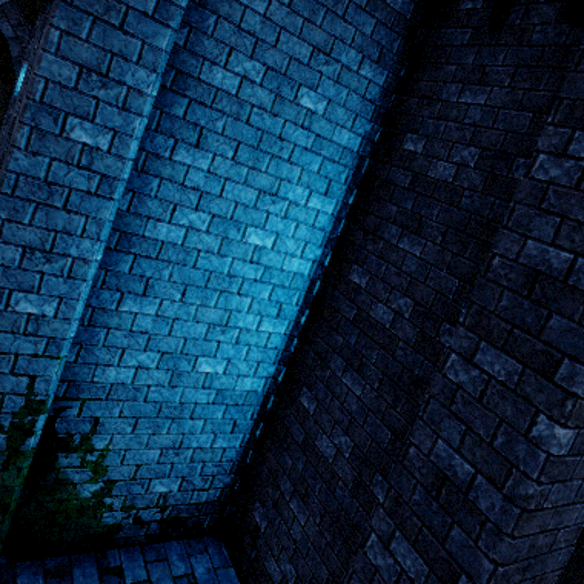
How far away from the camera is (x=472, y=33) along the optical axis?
4525 millimetres

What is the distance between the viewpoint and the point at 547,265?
299 centimetres

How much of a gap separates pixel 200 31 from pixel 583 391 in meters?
4.14

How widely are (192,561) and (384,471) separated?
3.09 m

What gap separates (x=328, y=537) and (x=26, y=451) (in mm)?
2907

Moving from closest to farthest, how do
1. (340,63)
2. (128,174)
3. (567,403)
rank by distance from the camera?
(567,403), (128,174), (340,63)

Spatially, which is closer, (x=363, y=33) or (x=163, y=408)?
(x=363, y=33)

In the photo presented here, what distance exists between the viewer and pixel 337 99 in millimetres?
5109

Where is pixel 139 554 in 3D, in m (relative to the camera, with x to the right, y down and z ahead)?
(-1.70, 2.98, 6.26)

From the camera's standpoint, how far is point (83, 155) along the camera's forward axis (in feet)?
13.5

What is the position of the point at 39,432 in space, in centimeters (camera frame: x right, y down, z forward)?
(-223, 124, 494)

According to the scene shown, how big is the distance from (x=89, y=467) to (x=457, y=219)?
4.53 metres

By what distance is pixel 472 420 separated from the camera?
3.30m

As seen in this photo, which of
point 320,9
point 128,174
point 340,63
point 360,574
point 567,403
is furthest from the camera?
point 340,63

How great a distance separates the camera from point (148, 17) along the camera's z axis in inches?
152

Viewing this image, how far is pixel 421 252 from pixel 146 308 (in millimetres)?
2782

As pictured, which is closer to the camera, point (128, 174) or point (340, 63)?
point (128, 174)

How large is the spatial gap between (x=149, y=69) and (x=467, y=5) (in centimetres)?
322

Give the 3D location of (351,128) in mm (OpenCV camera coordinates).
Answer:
(679, -1842, 5317)

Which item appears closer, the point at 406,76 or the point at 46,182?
the point at 46,182

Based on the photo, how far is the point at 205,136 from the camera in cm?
471

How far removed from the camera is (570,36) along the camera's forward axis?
3.60 metres

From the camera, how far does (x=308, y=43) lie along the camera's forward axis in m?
4.74
